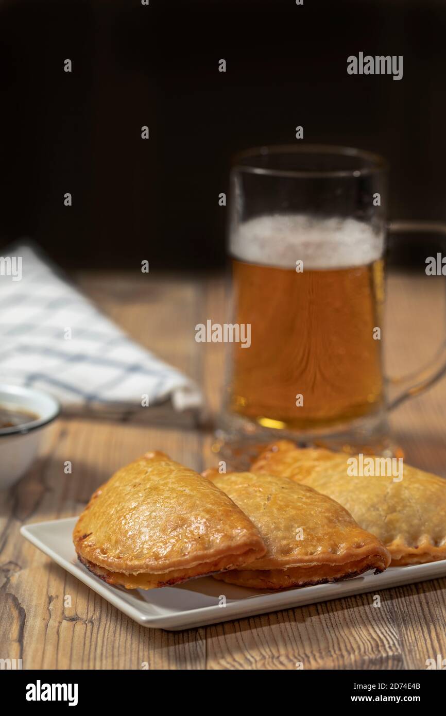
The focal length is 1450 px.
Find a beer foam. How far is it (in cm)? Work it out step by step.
Location: (306, 241)
Endpoints: (231, 240), (383, 244)
Size in the image = sqrt((383 - 231)^2 + (244 - 240)^2) = 152 px
Real size: about 9.1 cm
Depth = focal length * real size / size in the image = 1450 * 9.1 / 152 = 86.8 cm
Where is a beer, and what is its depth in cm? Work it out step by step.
Location: (307, 320)
Endpoints: (305, 427), (309, 217)
Size in the image = sqrt((309 - 305)^2 + (427 - 217)^2) = 210 px
Real size: about 12.8 cm
Depth = focal length * real size / size in the image = 1450 * 12.8 / 210 = 88.4 cm
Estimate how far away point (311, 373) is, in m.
0.88
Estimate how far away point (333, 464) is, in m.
0.80
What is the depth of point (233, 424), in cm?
90.9
